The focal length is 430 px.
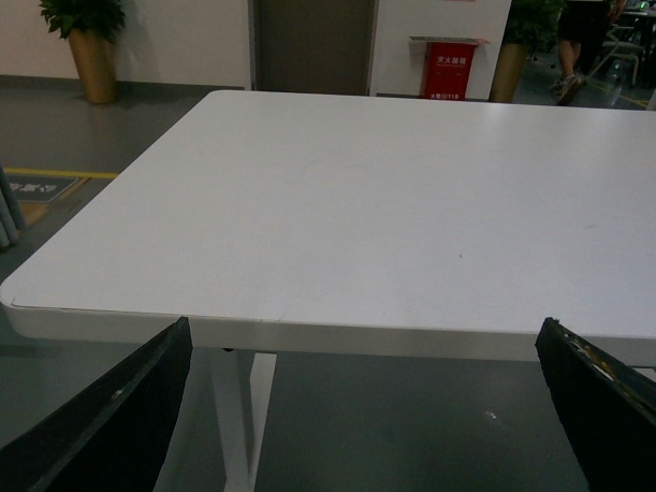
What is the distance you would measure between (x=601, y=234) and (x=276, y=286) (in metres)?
0.299

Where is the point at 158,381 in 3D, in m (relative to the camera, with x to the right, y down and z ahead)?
(-0.033, 0.027, 0.083)

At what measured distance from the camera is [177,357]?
0.303 feet

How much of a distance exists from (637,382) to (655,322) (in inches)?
10.25

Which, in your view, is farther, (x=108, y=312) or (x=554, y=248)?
(x=554, y=248)

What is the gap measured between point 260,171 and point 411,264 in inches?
8.88

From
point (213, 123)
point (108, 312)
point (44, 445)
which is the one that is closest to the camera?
point (44, 445)

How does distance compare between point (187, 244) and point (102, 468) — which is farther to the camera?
point (187, 244)

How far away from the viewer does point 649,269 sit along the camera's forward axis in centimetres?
33.9

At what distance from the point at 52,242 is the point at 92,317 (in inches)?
4.10

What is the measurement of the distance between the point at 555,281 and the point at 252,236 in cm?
23.5

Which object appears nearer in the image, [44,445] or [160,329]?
[44,445]

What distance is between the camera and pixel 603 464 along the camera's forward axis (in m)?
0.080

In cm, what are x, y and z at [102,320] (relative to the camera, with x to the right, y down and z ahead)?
(-14.1, 4.7, 26.4)

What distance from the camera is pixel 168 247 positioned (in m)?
0.331

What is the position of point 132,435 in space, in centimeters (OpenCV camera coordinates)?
(-3.5, 3.4, 7.5)

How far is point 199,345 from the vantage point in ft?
0.892

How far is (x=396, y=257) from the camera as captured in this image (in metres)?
0.334

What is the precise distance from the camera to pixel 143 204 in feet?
1.280

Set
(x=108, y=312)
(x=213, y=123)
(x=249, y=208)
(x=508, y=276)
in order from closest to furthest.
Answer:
(x=108, y=312), (x=508, y=276), (x=249, y=208), (x=213, y=123)

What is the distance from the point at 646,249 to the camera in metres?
0.366

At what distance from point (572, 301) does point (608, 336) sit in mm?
35

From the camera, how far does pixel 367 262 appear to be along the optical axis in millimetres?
325
